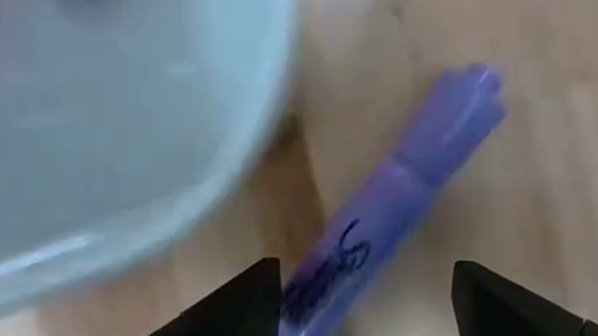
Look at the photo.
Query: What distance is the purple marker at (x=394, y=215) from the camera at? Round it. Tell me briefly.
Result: 11 cm from the camera.
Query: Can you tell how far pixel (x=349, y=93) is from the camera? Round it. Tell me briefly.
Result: I'd say 12 cm.
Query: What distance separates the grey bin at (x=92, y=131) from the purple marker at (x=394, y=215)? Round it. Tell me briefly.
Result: Roughly 8 cm.
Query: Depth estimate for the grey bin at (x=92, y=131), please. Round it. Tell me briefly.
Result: That's 12 cm.
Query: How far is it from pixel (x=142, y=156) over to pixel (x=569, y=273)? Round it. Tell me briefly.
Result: The distance is about 12 cm.
